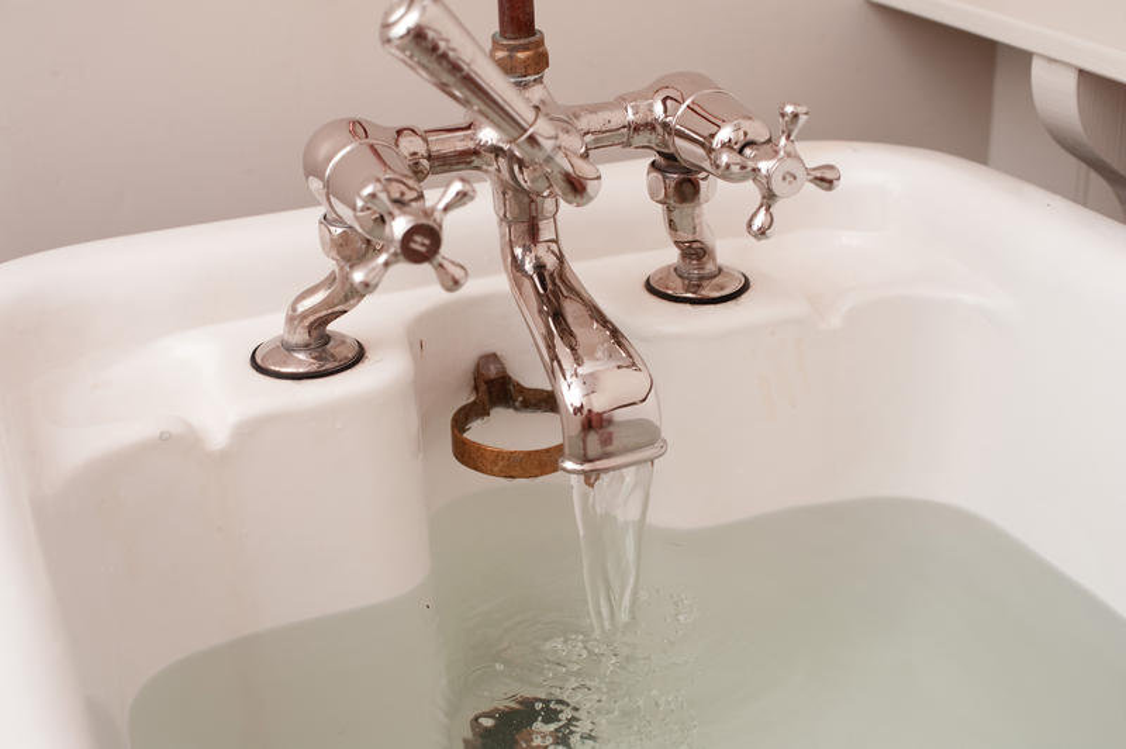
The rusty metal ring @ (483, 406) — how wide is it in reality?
6.3 centimetres
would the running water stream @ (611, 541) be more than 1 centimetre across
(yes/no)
Yes
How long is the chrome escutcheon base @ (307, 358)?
5.2 centimetres
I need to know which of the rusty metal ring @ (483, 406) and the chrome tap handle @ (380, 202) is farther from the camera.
The rusty metal ring
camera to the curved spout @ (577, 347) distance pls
83.0 centimetres
